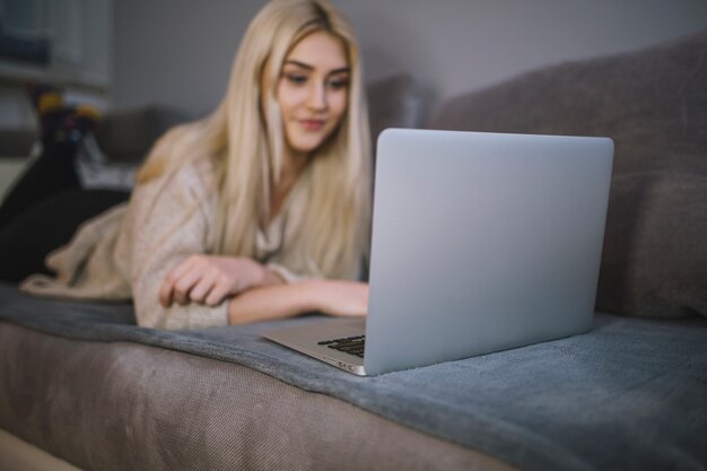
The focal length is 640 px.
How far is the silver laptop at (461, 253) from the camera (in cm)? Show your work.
Edge pixels: (268, 332), (588, 330)
Actual size ≈ 33.4 cm
Apparent size = √((588 - 268)² + (332 - 330)²) = 320 px
Depth = focal length · actual size / apparent size = 640 · 33.4 / 320 = 66.8 cm
